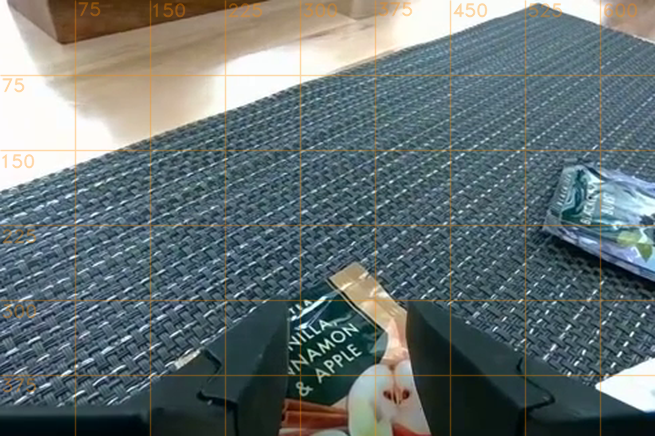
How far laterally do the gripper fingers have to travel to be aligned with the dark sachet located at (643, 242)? Right: 12 centimeters
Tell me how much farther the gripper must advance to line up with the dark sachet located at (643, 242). 6 centimeters
